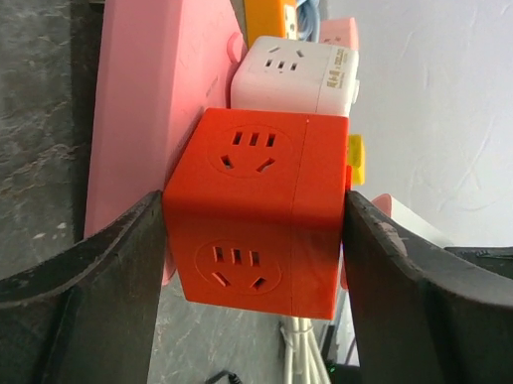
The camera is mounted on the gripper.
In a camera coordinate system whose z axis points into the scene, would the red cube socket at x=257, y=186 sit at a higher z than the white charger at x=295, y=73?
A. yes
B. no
B. no
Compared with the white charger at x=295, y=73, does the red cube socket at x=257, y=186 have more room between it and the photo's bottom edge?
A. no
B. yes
A. no
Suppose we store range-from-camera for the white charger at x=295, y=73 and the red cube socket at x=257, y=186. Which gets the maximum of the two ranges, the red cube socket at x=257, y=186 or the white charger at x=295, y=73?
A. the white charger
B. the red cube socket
A. the white charger
